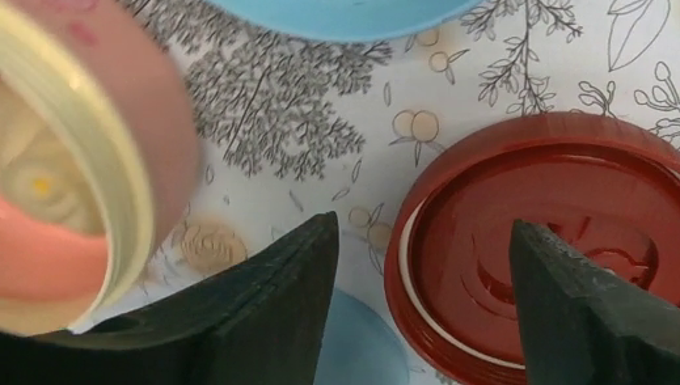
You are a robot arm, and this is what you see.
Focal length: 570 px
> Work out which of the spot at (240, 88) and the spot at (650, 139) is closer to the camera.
The spot at (650, 139)
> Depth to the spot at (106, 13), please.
16.6 centimetres
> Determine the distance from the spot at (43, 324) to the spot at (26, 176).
5.4 centimetres
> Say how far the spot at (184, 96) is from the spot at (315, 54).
4.4 centimetres
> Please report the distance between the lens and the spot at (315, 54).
17.6 centimetres
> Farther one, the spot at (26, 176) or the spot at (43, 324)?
The spot at (43, 324)
